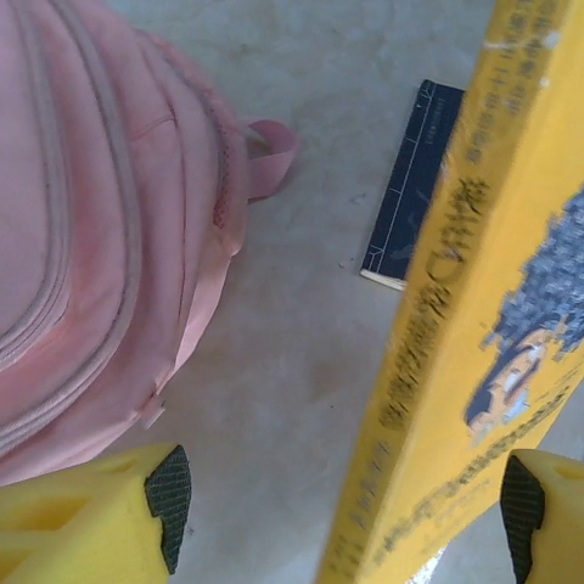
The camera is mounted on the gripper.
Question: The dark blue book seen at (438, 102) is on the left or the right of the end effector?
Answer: Right

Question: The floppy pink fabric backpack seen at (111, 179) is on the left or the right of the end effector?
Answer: Left

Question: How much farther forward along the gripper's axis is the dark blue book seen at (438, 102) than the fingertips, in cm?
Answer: 33.8 centimetres

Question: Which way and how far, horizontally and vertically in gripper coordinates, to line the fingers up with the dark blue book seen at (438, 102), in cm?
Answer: 7.3 centimetres right, 4.4 centimetres up

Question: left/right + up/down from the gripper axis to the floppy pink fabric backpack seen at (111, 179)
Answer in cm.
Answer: 10.6 centimetres left, 2.5 centimetres up

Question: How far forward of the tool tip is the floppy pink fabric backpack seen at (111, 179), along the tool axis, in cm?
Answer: 14.6 centimetres

